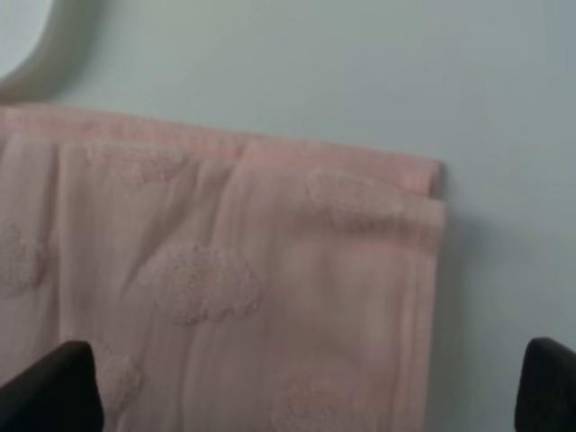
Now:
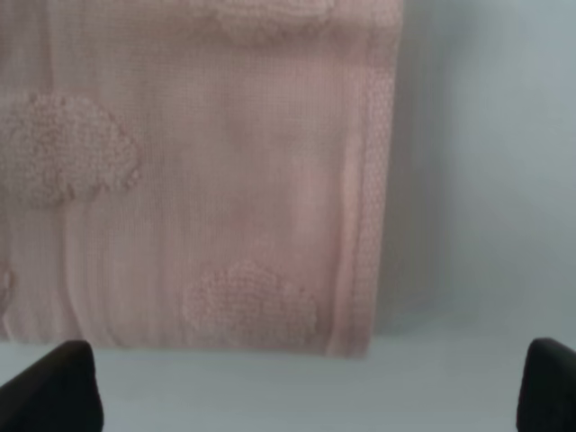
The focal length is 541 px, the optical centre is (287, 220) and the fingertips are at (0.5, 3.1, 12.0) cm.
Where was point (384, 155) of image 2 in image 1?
[430, 308]
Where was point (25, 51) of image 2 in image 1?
[198, 219]
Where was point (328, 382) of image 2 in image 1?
out of view
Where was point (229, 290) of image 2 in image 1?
[311, 401]
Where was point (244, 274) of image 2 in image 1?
[323, 388]
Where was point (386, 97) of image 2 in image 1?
[432, 271]
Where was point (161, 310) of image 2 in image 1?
[257, 416]
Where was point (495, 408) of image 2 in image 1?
out of view
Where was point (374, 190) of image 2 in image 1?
[423, 332]
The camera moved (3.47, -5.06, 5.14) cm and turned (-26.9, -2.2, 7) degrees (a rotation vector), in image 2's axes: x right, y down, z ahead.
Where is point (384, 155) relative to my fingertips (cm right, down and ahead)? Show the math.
Same point in image 1: (430, 308)
Lens distortion: small
With the camera's turn undone = (430, 308) rotated by (26.9, 2.2, -7) degrees = (454, 27)
Disparity in y = 27 - 155 = -128 px
Pixels from centre = 27 - 220 = -193 px
Depth = (focal length * move down - pixels from centre * move ahead) / disparity = (541 * (-5.06) - (-193) * 5.14) / (-128) = (-2737.46 - (-992.02)) / (-128) = -1745.44 / (-128) = 13.6 cm
Right of the camera = (x - centre x) * depth / focal length = (384 - 287) * 13.6 / 541 = 2.4 cm
Down from the camera = (y - centre y) * depth / focal length = (155 - 220) * 13.6 / 541 = -1.6 cm
Offset = (right, down, depth) - fingertips = (2.4, -1.6, 13.6) - (0.5, 3.1, 12.0) = (1.9, -4.7, 1.6) cm
Is that point where the fingertips would close? no
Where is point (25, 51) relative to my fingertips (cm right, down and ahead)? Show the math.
Same point in image 1: (198, 219)
Lens distortion: small
With the camera's turn undone = (198, 219) rotated by (26.9, 2.2, -7) degrees = (194, -43)
Disparity in x = 194 - 25 = 169 px
Pixels from centre = 194 - 287 = -93 px
Depth = (focal length * move right - pixels from centre * move ahead) / disparity = (541 * 3.47 - (-93) * 5.14) / 169 = (1877.27 - (-478.02)) / 169 = 2355.29 / 169 = 13.9 cm
Right of the camera = (x - centre x) * depth / focal length = (25 - 287) * 13.9 / 541 = -6.7 cm
Down from the camera = (y - centre y) * depth / focal length = (51 - 220) * 13.9 / 541 = -4.3 cm
Offset = (right, down, depth) - fingertips = (-6.7, -4.3, 13.9) - (0.5, 3.1, 12.0) = (-7.2, -7.4, 1.9) cm
Is that point where the fingertips would close? no
